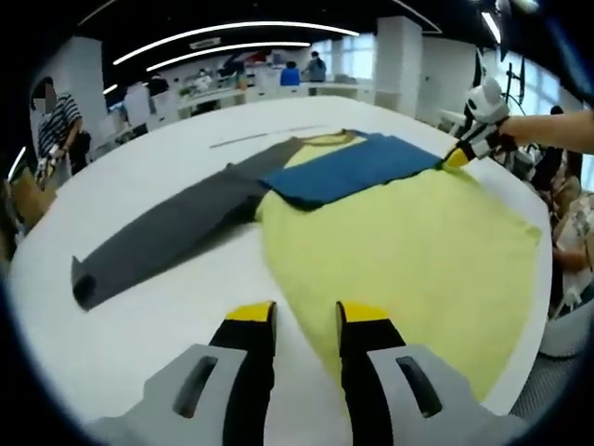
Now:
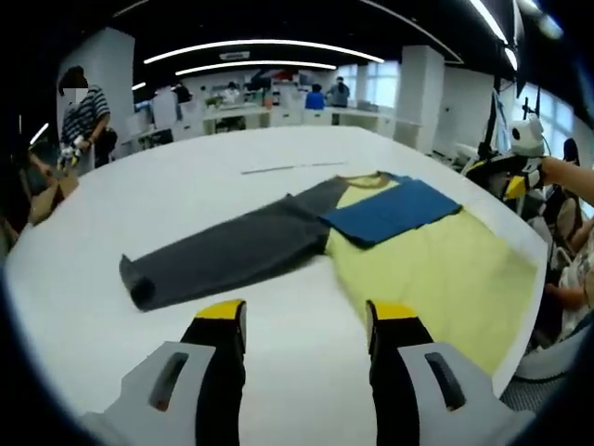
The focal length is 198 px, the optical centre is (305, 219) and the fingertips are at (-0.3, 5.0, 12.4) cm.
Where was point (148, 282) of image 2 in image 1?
[90, 280]
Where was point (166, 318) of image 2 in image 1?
[108, 317]
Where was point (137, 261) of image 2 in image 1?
[85, 261]
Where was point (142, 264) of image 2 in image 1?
[88, 263]
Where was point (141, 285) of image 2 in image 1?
[82, 284]
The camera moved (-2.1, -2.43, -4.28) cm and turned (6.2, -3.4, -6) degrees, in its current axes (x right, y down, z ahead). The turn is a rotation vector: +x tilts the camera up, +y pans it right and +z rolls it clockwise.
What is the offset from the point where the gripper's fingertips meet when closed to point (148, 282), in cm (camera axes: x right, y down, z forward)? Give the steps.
In image 1: (90, 280)
Lens distortion: too large to triangulate
Estimated depth ≈ 17.5 cm
Right of the camera ≈ -19.2 cm
Down from the camera ≈ 7.7 cm
Offset = (right, down, depth) - fingertips = (-19.2, 7.7, 17.5) - (-0.3, 5.0, 12.4) = (-18.9, 2.7, 5.1) cm
Is that point where the fingertips would close? no
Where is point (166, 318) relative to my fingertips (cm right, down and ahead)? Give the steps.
In image 1: (108, 317)
Lens distortion: too large to triangulate
Estimated depth ≈ 14.6 cm
Right of the camera ≈ -14.2 cm
Down from the camera ≈ 10.1 cm
Offset = (right, down, depth) - fingertips = (-14.2, 10.1, 14.6) - (-0.3, 5.0, 12.4) = (-13.9, 5.1, 2.2) cm
Is that point where the fingertips would close? no
